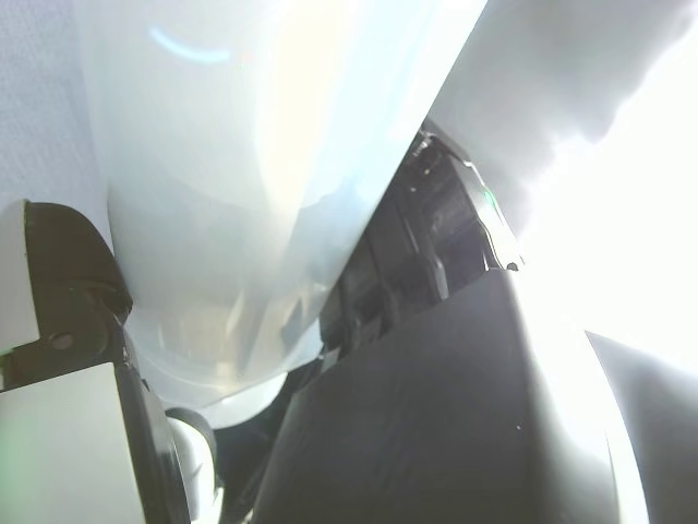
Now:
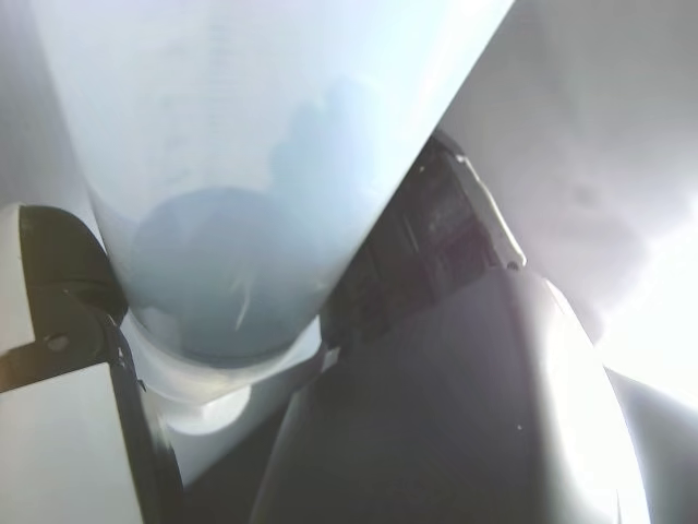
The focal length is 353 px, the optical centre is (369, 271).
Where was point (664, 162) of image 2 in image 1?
[525, 92]
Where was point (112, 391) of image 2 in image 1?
on the gripper
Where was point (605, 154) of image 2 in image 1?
[477, 90]
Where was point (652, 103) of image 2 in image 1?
[510, 36]
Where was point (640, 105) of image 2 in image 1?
[500, 39]
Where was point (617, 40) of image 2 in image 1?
out of view
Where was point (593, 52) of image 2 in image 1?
out of view
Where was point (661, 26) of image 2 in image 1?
out of view
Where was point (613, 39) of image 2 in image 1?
out of view
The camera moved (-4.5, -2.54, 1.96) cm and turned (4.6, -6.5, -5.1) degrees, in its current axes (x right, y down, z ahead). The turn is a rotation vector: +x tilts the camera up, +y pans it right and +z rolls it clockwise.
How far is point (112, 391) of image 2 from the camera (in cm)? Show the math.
In image 1: it moves with the camera, so can't triangulate
Depth by eye ≈ 6.2 cm
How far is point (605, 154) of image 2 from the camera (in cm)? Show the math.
In image 1: (477, 90)
Lens distortion: small
Without the rotation = (477, 90) rotated by (-4.6, 6.5, 5.1) degrees = (532, 129)
Parallax in x = 532 - 605 = -73 px
Pixels from centre = 532 - 369 = 163 px
Depth = (focal length * move right - pixels from centre * move ahead) / parallax = (353 * (-4.5) - 163 * 1.96) / (-73) = (-1588.5 - 319.48) / (-73) = -1907.98 / (-73) = 26.1 cm
